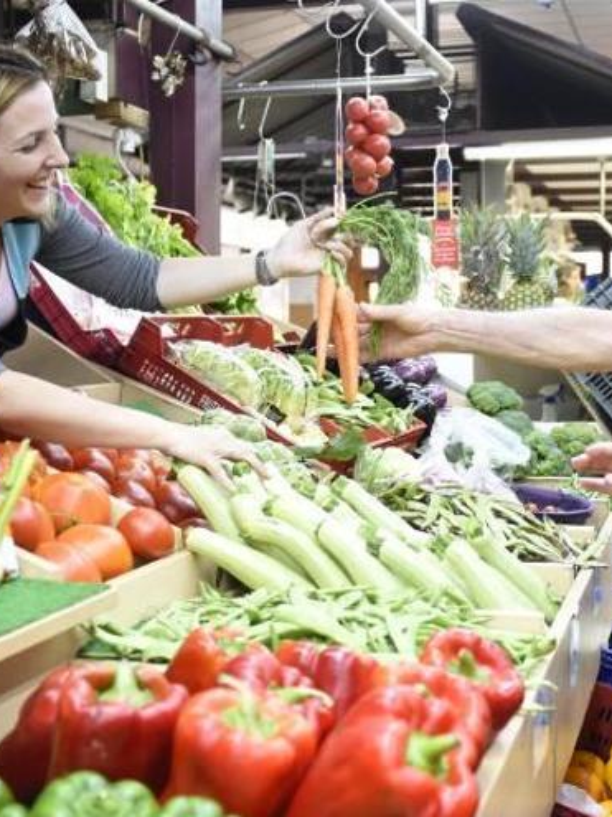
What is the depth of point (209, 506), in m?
2.79
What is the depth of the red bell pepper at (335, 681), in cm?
178.2
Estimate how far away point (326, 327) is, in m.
3.67
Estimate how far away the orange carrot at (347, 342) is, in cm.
374.2
